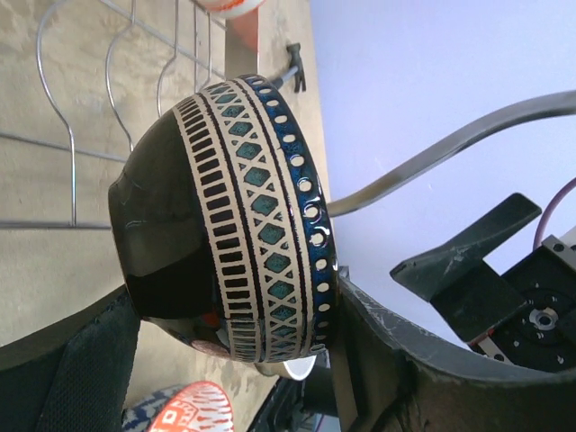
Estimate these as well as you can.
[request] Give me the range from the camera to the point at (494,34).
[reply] 58.6 centimetres
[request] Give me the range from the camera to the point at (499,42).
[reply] 58.6 centimetres
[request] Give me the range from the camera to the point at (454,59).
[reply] 61.2 centimetres
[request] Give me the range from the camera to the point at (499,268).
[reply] 67.5 centimetres
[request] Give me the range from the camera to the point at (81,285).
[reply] 23.1 centimetres
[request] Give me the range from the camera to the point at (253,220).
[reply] 9.8 centimetres
